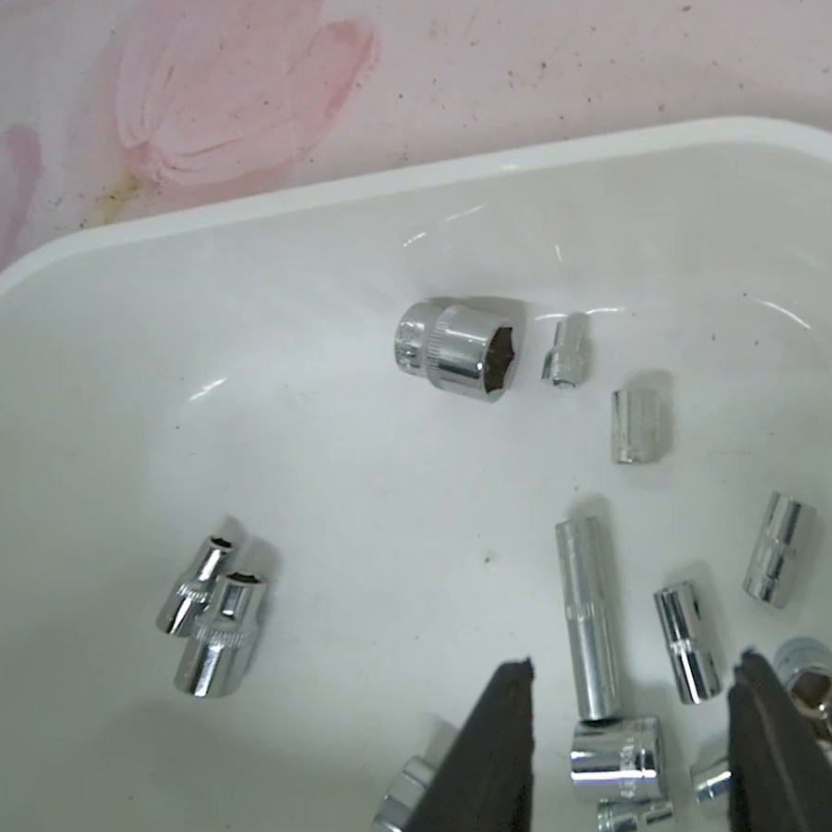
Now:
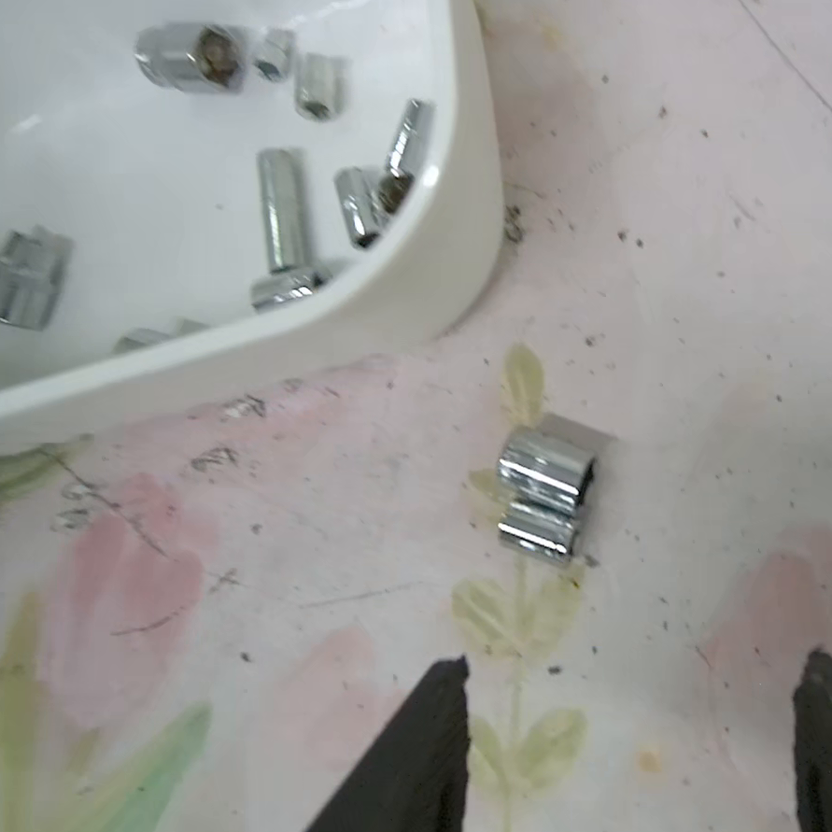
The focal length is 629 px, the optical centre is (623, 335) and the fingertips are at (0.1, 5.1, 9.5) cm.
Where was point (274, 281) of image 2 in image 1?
[600, 754]
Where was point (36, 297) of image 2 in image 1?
[238, 657]
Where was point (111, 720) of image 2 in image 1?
out of view
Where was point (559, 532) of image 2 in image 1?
out of view
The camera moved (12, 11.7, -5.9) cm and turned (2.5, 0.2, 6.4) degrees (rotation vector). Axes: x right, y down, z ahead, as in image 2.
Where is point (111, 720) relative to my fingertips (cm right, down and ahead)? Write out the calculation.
Same point in image 1: out of view, so can't triangulate
Depth ≈ 19.9 cm
Right of the camera ≈ -16.3 cm
Down from the camera ≈ 11.4 cm
Offset = (right, down, depth) - fingertips = (-16.3, 11.4, 19.9) - (0.1, 5.1, 9.5) = (-16.4, 6.3, 10.4) cm
Would closing now pinch that exact spot? no
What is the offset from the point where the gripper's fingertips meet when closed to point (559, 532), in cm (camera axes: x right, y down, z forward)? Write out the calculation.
Same point in image 1: out of view, so can't triangulate
Depth ≈ 17.6 cm
Right of the camera ≈ -1.8 cm
Down from the camera ≈ 5.1 cm
Offset = (right, down, depth) - fingertips = (-1.8, 5.1, 17.6) - (0.1, 5.1, 9.5) = (-1.9, 0.0, 8.1) cm
Would closing now pinch that exact spot? no
